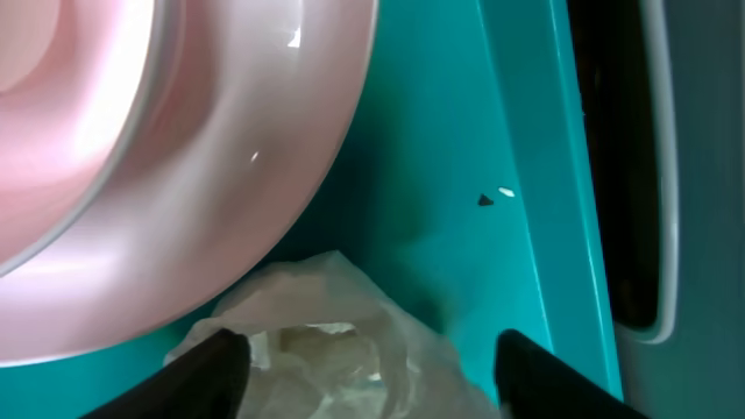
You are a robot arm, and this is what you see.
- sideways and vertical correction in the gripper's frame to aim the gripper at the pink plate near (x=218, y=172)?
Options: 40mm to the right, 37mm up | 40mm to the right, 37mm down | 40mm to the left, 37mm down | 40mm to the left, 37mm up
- 40mm to the left, 37mm up
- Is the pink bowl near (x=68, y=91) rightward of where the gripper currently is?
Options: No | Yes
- No
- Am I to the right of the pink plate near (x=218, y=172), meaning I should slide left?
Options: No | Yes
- Yes
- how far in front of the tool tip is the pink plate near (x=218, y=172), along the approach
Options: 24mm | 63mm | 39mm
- 24mm
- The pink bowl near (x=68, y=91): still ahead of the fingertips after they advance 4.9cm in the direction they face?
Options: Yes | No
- No
